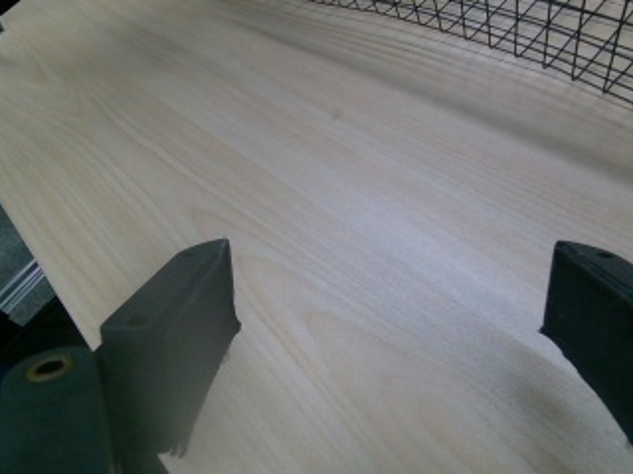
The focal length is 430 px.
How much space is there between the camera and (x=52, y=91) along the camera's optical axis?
0.320m

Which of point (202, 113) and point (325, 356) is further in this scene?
point (202, 113)

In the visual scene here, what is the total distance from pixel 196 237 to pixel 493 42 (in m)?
0.164

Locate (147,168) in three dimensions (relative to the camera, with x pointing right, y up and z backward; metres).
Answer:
(-0.090, 0.037, -0.238)

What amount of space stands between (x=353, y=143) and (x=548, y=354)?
0.386ft

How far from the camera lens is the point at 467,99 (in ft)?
0.599

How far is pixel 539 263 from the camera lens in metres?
0.139

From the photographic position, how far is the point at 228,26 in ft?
0.915

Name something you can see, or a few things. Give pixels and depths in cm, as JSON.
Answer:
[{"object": "bare wooden table", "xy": [329, 178], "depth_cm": 19.0}]

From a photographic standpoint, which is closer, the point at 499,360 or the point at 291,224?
the point at 499,360

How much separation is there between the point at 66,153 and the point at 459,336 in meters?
0.254

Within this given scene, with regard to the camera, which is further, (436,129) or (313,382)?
(436,129)

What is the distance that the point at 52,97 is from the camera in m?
0.315

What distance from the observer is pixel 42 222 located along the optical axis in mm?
247

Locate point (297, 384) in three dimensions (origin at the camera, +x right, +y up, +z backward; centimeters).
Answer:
(-0.6, -5.1, -15.1)

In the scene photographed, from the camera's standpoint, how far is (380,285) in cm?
15.7

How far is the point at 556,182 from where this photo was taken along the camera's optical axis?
0.492ft

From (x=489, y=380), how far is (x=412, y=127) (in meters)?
0.110
